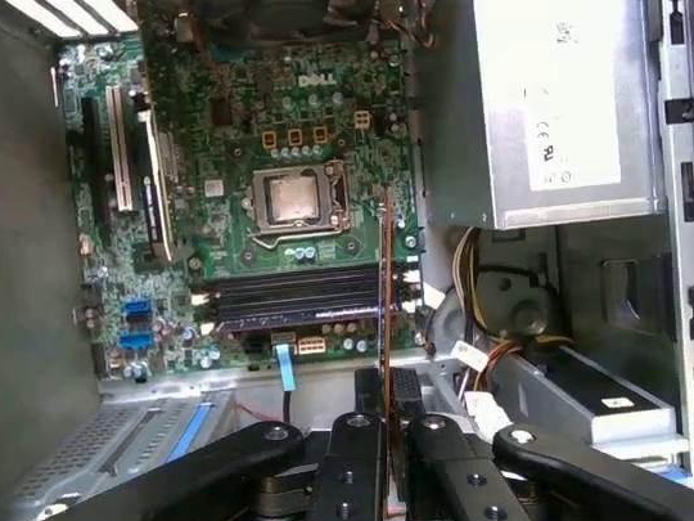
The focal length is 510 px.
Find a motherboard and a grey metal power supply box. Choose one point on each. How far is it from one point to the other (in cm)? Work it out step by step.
Motherboard: pixel (233, 174), depth ≈ 36.7 cm
Grey metal power supply box: pixel (539, 100), depth ≈ 22.9 cm
Difference across the image ≈ 16.9 cm
Depth difference = 36.7 − 22.9 = 13.8 cm
Distance = √(difference across the image² + depth difference²) = √(16.9² + 13.8²) = 21.8 cm
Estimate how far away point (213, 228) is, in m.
0.367
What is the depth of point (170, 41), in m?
0.343
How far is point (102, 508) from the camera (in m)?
0.079
